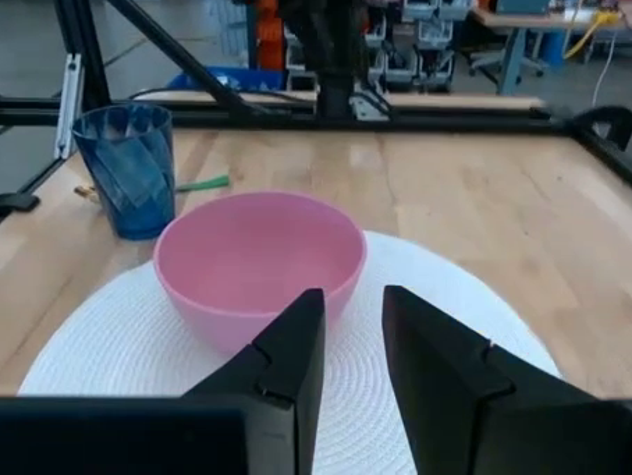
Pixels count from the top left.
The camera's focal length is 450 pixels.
Measured end to end, the blue cup is approximately 133 mm.
For the blue cup, the width is 73 mm.
Measured point to point, the blue cup at pixel (125, 169) and the pink bowl at pixel (261, 245) are 143 mm apart.
As far as I can tell, the blue cup is 408 mm from the camera.
